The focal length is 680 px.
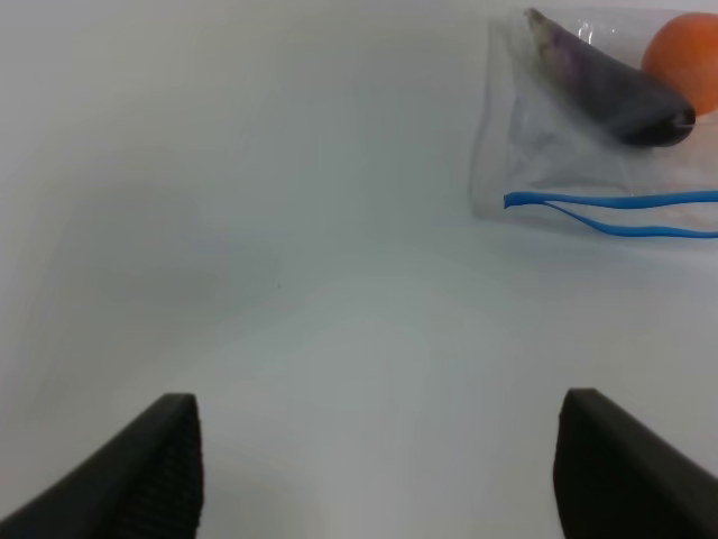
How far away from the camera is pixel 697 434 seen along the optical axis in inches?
11.49

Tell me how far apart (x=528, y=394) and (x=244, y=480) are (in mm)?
123

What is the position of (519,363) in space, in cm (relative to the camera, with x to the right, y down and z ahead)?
(7.0, 4.2, 29.7)

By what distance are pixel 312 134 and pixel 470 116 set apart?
0.281 ft

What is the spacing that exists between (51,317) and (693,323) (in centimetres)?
28.2

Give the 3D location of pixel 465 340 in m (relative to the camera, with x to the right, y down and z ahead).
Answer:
(0.047, 0.033, 0.299)

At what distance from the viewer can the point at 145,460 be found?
9.0cm

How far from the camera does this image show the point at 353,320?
11.69 inches

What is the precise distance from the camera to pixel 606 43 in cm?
42.0

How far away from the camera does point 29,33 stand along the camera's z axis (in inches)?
13.62

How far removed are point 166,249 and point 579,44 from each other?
0.262m

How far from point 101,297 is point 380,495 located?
5.50 inches

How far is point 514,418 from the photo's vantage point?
28.5 cm

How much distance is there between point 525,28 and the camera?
0.405 m

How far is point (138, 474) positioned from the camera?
87 millimetres

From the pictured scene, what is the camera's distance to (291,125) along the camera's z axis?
0.340 m

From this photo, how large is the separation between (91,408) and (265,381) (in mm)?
67

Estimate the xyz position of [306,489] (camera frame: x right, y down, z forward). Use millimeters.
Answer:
(-19, 85, 262)
